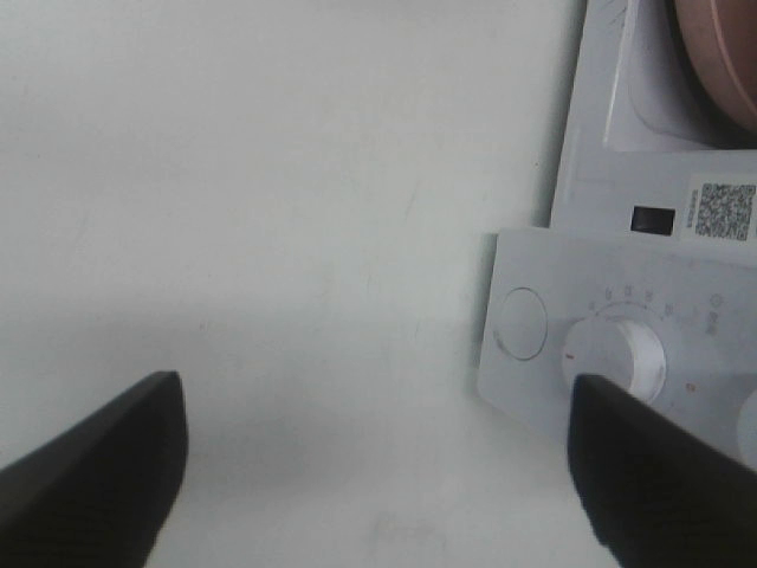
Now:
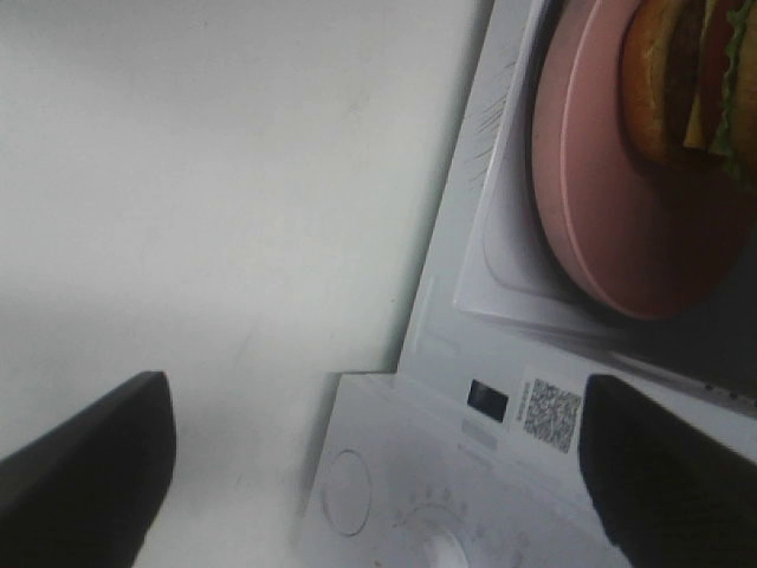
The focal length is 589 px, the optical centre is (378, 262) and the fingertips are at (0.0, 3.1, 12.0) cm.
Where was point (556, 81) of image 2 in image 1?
out of view
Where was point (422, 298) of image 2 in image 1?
[570, 150]
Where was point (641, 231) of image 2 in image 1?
out of view
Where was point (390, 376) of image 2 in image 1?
[545, 228]
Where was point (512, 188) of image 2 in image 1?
[652, 24]
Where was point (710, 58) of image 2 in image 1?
out of view
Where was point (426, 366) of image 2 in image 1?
[581, 210]
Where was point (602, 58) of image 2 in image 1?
out of view
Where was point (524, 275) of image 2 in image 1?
[669, 116]
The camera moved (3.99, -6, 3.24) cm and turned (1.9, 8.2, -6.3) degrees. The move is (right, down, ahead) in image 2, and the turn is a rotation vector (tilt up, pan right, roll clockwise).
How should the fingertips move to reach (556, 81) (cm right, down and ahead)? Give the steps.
Same point in image 1: out of view, so can't triangulate
Depth by eye ≈ 25.7 cm
Right of the camera = (x − centre x) × depth / focal length = (556 − 378) × 25.7 / 589 = 7.8 cm
Down from the camera = (y − centre y) × depth / focal length = (81 − 262) × 25.7 / 589 = -7.9 cm
From the fingertips = (right, down, depth) − fingertips = (7.8, -7.9, 25.7) − (0.0, 3.1, 12.0) = (7.8, -11.0, 13.7) cm
Between the fingers? no
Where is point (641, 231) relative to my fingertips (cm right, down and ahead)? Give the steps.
Same point in image 1: out of view, so can't triangulate
Depth by eye ≈ 33.9 cm
Right of the camera = (x − centre x) × depth / focal length = (641 − 378) × 33.9 / 589 = 15.1 cm
Down from the camera = (y − centre y) × depth / focal length = (231 − 262) × 33.9 / 589 = -1.8 cm
From the fingertips = (right, down, depth) − fingertips = (15.1, -1.8, 33.9) − (0.0, 3.1, 12.0) = (15.1, -4.9, 21.9) cm
Between the fingers? no
